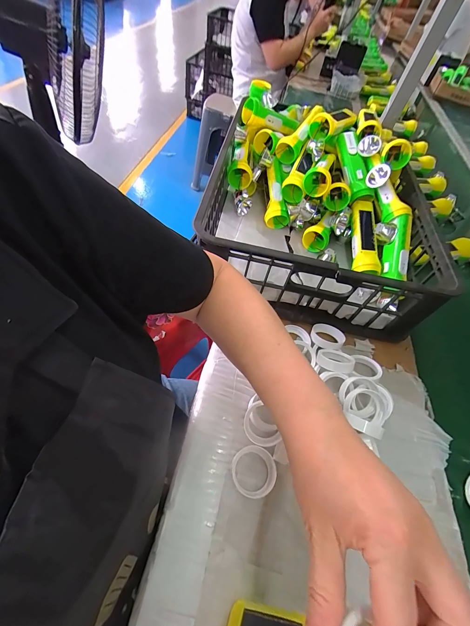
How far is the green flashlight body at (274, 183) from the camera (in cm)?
60.7
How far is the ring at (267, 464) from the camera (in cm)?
33.2
